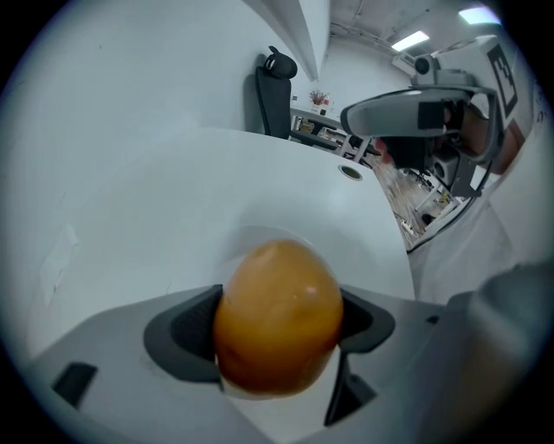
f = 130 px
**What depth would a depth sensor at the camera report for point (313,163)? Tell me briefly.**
Close to 283 mm.

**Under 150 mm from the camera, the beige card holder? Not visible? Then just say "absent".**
absent

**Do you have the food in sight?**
Yes

